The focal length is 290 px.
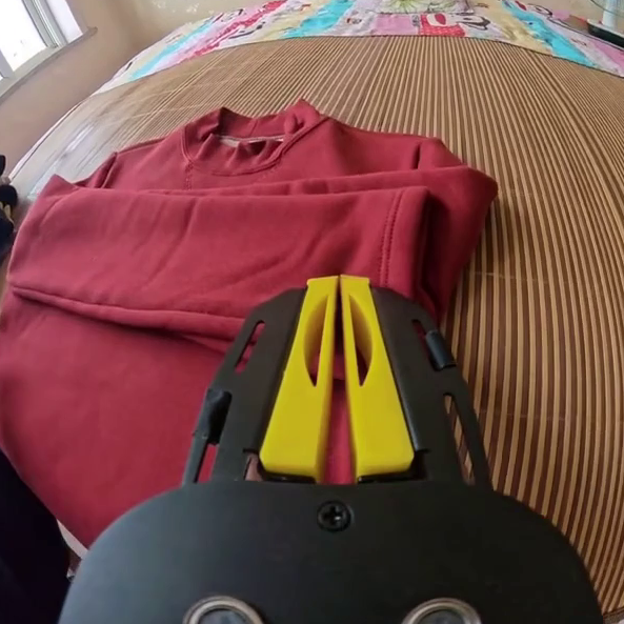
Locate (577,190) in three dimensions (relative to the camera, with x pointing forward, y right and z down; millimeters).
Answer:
(221, 291, -129)

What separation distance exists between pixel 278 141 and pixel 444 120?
220mm

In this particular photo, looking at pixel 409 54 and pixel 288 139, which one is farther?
pixel 409 54

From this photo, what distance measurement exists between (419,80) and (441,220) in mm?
367

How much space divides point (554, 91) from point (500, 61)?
14.1 cm

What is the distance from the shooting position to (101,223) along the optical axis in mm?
302

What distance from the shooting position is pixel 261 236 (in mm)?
239

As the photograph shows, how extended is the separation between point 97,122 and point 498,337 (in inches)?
42.16

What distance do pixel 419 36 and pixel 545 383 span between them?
81.0 centimetres

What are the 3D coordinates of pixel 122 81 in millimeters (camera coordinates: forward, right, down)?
(851, -824, -942)

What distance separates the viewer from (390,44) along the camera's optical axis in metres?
0.48

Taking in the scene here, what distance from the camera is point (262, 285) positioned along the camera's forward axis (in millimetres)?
225

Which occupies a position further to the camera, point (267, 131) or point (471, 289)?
point (267, 131)

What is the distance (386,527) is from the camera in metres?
0.04

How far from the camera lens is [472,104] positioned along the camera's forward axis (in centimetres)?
31.6

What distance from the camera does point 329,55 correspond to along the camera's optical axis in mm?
486

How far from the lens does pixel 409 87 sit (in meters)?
0.36

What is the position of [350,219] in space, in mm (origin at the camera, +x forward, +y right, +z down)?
(215, 29, -71)

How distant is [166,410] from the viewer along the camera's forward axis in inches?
8.10

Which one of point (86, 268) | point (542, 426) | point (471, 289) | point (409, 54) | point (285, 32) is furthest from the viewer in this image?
point (285, 32)

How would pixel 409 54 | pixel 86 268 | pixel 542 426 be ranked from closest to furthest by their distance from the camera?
pixel 542 426 → pixel 86 268 → pixel 409 54

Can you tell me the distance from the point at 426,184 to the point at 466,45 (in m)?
0.61

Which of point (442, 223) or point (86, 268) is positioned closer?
point (442, 223)
